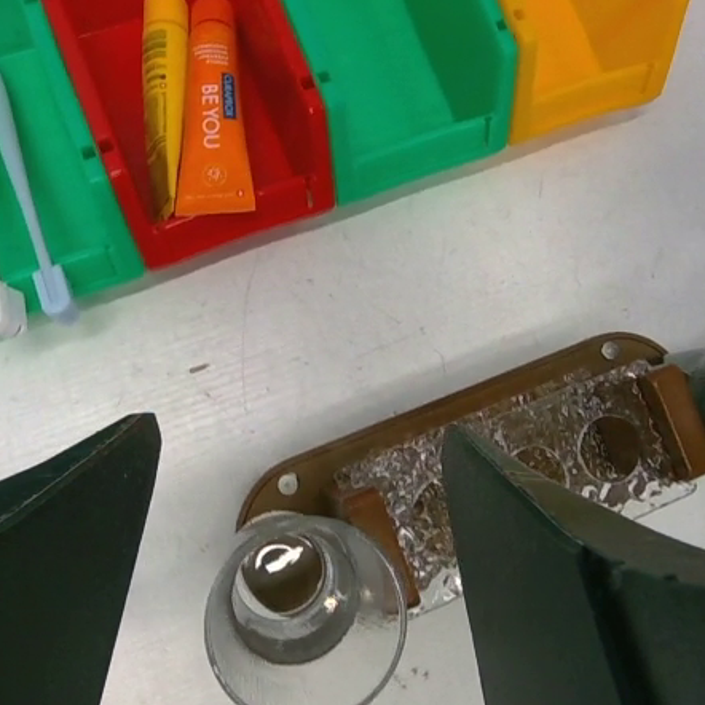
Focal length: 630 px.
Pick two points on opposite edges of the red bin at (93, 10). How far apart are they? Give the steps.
True span ~ 11.9 cm
Edges: (90, 125), (299, 46)
Span in the image = sqrt((299 - 90)**2 + (125 - 46)**2) = 223 px
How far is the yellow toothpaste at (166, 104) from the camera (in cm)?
37.8
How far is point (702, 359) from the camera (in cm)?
32.9
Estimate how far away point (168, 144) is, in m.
0.361
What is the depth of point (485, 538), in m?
0.110
